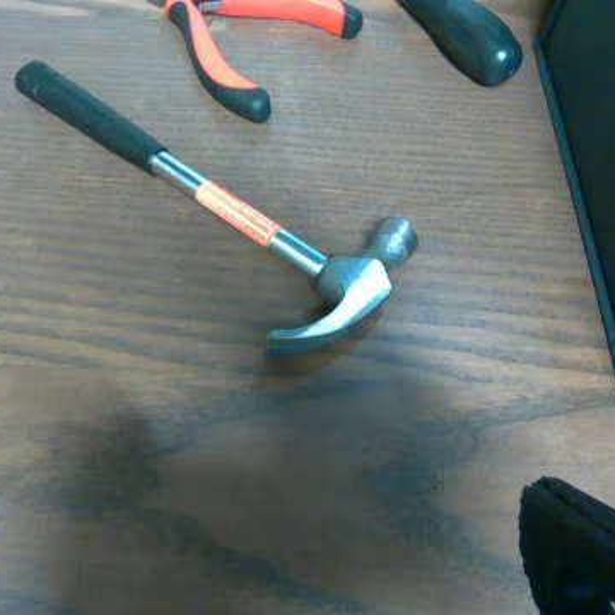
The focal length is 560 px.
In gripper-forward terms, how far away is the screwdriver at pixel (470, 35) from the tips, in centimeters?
About 19.8 cm along the axis.
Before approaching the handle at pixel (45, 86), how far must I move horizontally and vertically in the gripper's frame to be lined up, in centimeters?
In the tool frame, pointing the fingers straight at the handle at pixel (45, 86) calls for a shift of 8.9 cm to the left and 5.4 cm up.
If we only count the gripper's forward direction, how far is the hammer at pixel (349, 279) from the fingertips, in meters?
Roughly 0.097 m ahead of the tips.
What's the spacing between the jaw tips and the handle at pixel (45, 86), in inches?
The gap is 8.2 in.
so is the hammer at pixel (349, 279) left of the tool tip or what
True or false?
False.
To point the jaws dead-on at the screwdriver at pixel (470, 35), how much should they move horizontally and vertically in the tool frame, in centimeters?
The gripper should go 9.3 cm to the right and 7.4 cm up.
